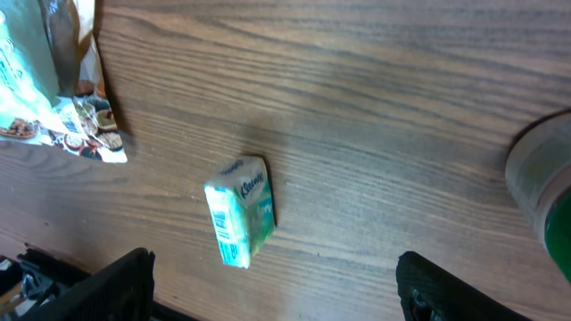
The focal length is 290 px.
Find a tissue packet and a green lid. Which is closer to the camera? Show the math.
Tissue packet: at (238, 190), depth ≈ 19.9 cm
Green lid: at (558, 230), depth ≈ 11.9 cm
Compare the depths: 11.9 < 19.9
Closer: green lid
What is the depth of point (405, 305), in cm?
9.1
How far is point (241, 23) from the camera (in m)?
0.194
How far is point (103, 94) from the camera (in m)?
0.246
